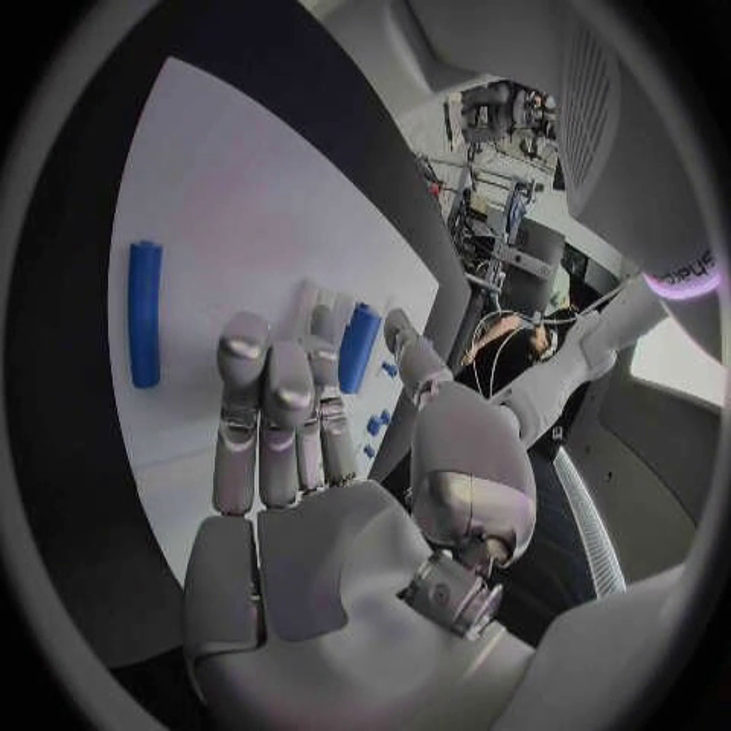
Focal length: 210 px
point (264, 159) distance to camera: 8 centimeters
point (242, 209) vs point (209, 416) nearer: point (242, 209)
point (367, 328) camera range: 16 centimeters
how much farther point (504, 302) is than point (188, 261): 99 centimeters
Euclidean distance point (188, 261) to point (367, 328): 12 centimeters
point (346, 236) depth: 14 centimeters
